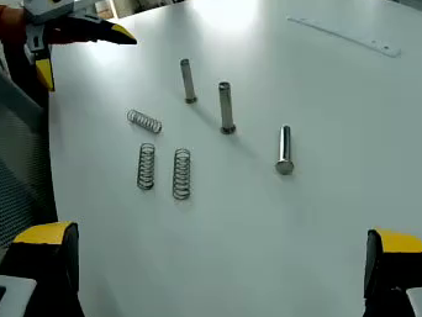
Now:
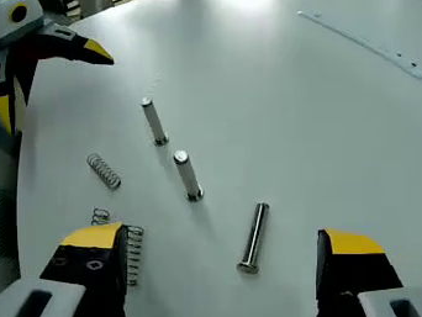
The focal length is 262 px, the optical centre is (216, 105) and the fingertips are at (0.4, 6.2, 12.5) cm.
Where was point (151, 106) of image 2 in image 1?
[187, 65]
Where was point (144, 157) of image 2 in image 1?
[178, 112]
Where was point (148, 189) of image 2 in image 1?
[187, 131]
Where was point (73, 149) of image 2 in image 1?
[102, 119]
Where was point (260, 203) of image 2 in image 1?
[283, 129]
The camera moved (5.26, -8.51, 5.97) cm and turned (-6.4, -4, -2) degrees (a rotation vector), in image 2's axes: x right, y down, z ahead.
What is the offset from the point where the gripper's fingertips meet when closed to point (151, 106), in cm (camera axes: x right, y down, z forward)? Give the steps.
In image 1: (187, 65)
Lens distortion: small
Corrected for the turn = (187, 65) rotated by (6.4, 4, 2) degrees = (207, 34)
Shift in y = 34 - 106 = -72 px
Pixels from centre = 34 - 105 = -71 px
Depth = (focal length * move down - pixels from centre * move ahead) / shift = (262 * (-8.51) - (-71) * 5.97) / (-72) = (-2229.62 - (-423.87)) / (-72) = -1805.75 / (-72) = 25.1 cm
Right of the camera: about -6.4 cm
Down from the camera: about 0.1 cm
From the fingertips = (right, down, depth) - fingertips = (-6.4, 0.1, 25.1) - (0.4, 6.2, 12.5) = (-6.8, -6.1, 12.6) cm
If I closed now, would that point be between the fingertips? no
